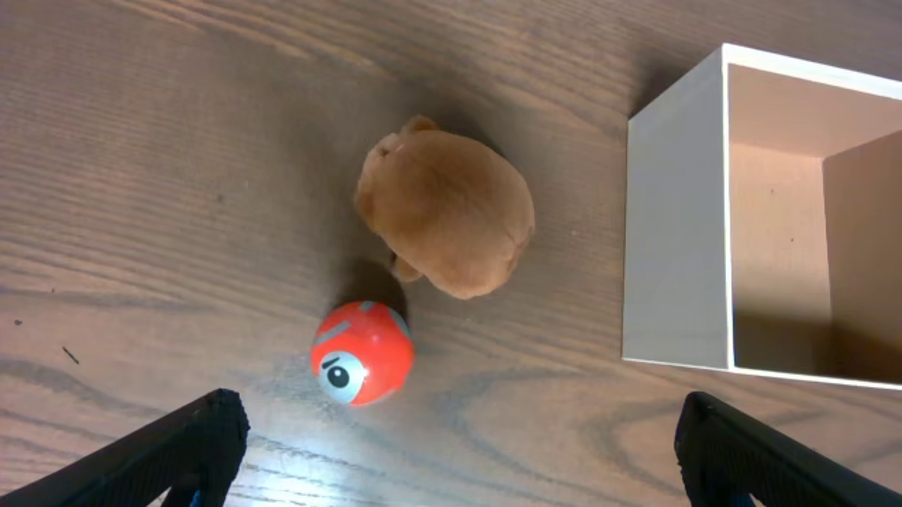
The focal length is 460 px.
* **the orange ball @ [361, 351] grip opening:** 6 centimeters
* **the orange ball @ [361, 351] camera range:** 24 centimeters
